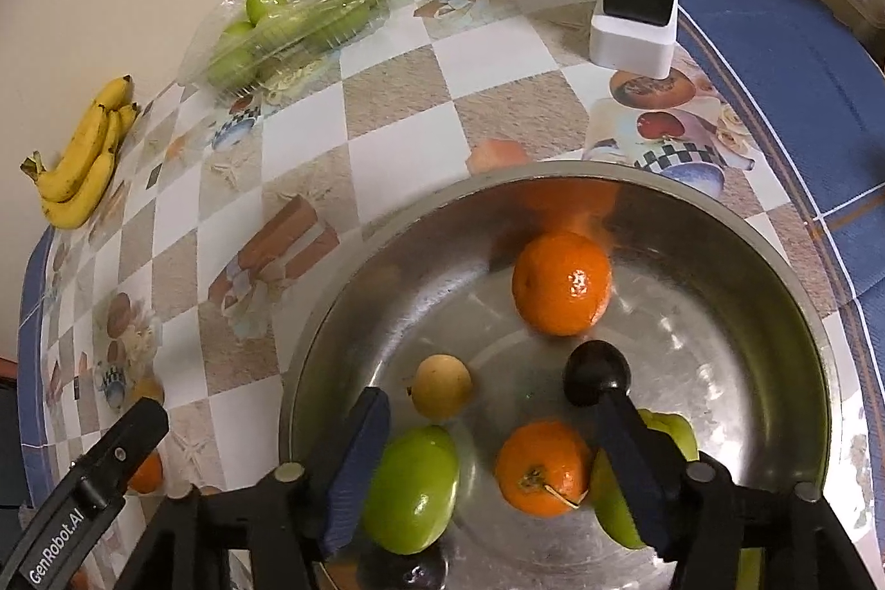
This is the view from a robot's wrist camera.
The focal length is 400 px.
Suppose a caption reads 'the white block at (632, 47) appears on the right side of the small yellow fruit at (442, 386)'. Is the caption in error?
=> no
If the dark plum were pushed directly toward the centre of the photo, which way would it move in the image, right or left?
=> left
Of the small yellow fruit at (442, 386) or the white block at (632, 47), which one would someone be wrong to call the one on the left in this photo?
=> the white block
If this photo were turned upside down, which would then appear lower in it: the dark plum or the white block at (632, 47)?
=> the white block
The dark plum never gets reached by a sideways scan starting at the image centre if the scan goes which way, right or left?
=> left
